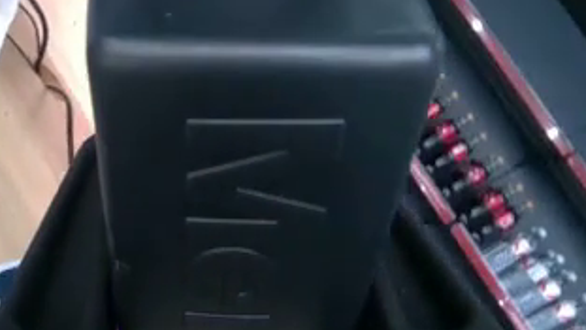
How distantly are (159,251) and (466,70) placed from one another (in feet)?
7.255

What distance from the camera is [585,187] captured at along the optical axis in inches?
86.82

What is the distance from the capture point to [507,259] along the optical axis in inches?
75.77

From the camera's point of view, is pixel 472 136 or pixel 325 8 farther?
pixel 472 136

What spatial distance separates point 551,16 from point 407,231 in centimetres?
250.8

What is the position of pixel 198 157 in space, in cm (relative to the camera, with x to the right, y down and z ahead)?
(-1.0, -0.1, 6.1)

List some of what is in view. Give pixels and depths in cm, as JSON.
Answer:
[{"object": "grey flask", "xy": [234, 191], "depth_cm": 6.5}]

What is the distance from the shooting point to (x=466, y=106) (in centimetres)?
208.6

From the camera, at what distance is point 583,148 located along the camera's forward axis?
2349 millimetres

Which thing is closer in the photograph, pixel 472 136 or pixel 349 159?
pixel 349 159

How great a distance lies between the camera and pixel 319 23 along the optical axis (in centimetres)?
5.7

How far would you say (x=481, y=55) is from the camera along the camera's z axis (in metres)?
2.227

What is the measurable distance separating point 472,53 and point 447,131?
0.412 metres

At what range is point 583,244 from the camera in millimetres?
2143

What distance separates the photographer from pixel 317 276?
7.8cm

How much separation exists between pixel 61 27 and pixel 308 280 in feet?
2.042

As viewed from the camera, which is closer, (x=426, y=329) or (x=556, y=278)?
(x=426, y=329)

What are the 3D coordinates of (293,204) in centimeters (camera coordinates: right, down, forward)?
(0.0, 0.4, 6.8)
